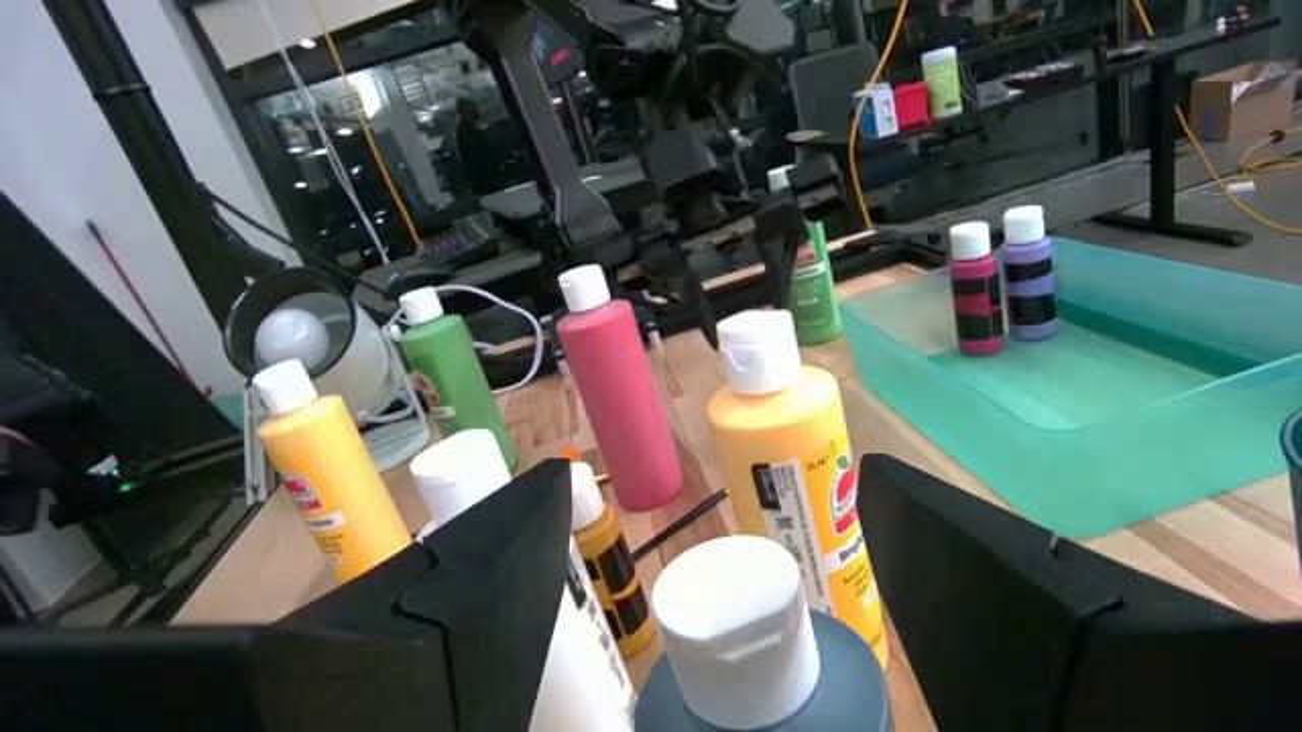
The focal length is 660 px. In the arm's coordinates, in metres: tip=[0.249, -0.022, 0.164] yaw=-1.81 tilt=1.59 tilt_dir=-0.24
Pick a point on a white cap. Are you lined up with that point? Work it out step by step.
White cap: pixel (729, 606)
Where the gripper would land if lowered straight down: (767, 610)
Error right in the image ≈ -0.008 m
Error up in the image ≈ 0.001 m
Image right, in the arm's axes = (cos(yaw), sin(yaw)) = (cos(-1.81), sin(-1.81)) = (-0.237, -0.972)
Image up, in the arm's axes = (-sin(yaw), cos(yaw)) = (0.972, -0.237)
Move = error right * image right + error up * image up = -0.008 * (-0.237, -0.972) + 0.001 * (0.972, -0.237) = (0.003, 0.008) m
Goal = tip + move = (0.249, -0.022) + (0.003, 0.008) = (0.252, -0.014) m
Length of the move = sqrt(0.003^2 + 0.008^2) = 0.009 m
Lined up (within 0.02 m)? 0.009 < 0.02, so yes
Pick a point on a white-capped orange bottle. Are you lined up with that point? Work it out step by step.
White-capped orange bottle: pixel (776, 413)
Where the gripper would land if lowered straight down: (767, 610)
Error right in the image ≈ 0.015 m
Error up in the image ≈ 0.111 m
Image right, in the arm's axes = (cos(yaw), sin(yaw)) = (cos(-1.81), sin(-1.81)) = (-0.237, -0.972)
Image up, in the arm's axes = (-sin(yaw), cos(yaw)) = (0.972, -0.237)
Move = error right * image right + error up * image up = 0.015 * (-0.237, -0.972) + 0.111 * (0.972, -0.237) = (0.104, -0.041) m
Goal = tip + move = (0.249, -0.022) + (0.104, -0.041) = (0.353, -0.063) m
Length of the move = sqrt(0.104^2 + (-0.041)^2) = 0.112 m
Lined up (within 0.02 m)? 0.112 >= 0.02, so no
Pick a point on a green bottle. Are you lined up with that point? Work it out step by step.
Green bottle: pixel (440, 356)
Where the gripper would land if lowered straight down: (767, 610)
Error right in the image ≈ -0.207 m
Error up in the image ≈ 0.379 m
Image right, in the arm's axes = (cos(yaw), sin(yaw)) = (cos(-1.81), sin(-1.81)) = (-0.237, -0.972)
Image up, in the arm's axes = (-sin(yaw), cos(yaw)) = (0.972, -0.237)
Move = error right * image right + error up * image up = -0.207 * (-0.237, -0.972) + 0.379 * (0.972, -0.237) = (0.417, 0.111) m
Goal = tip + move = (0.249, -0.022) + (0.417, 0.111) = (0.666, 0.089) m
Length of the move = sqrt(0.417^2 + 0.111^2) = 0.432 m
Lined up (within 0.02 m)? 0.432 >= 0.02, so no
